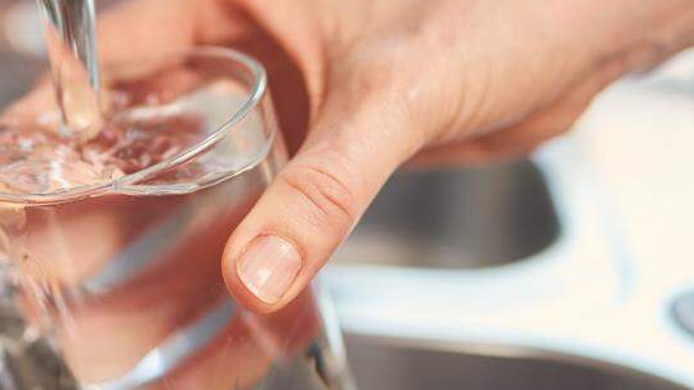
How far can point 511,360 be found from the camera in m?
0.62

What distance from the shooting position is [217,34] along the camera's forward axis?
0.63m

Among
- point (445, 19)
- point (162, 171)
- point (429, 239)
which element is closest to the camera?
point (162, 171)

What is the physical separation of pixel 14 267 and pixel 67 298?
0.07 feet

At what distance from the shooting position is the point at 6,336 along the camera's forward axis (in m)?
0.52

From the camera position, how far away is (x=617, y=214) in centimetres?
74

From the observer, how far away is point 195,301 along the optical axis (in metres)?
0.46

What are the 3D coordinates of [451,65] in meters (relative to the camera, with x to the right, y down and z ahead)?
(0.04, -0.05, 0.56)

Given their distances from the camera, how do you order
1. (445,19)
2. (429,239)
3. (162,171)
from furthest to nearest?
(429,239) > (445,19) > (162,171)

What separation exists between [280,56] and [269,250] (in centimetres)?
19

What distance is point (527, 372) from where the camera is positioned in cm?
62

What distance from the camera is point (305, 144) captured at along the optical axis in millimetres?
495

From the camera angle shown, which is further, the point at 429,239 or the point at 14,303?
the point at 429,239

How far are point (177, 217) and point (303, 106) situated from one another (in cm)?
17

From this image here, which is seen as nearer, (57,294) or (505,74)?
(57,294)

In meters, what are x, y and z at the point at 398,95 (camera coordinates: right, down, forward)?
(0.02, -0.04, 0.53)

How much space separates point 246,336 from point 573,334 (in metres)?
0.20

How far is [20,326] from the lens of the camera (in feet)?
1.69

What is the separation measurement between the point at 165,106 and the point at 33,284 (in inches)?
3.0

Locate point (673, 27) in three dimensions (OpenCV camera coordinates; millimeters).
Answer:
(143, -74, 643)

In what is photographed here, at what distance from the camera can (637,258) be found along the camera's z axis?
694 millimetres

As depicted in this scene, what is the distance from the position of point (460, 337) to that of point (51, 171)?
0.23m

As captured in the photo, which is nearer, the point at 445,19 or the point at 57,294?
the point at 57,294
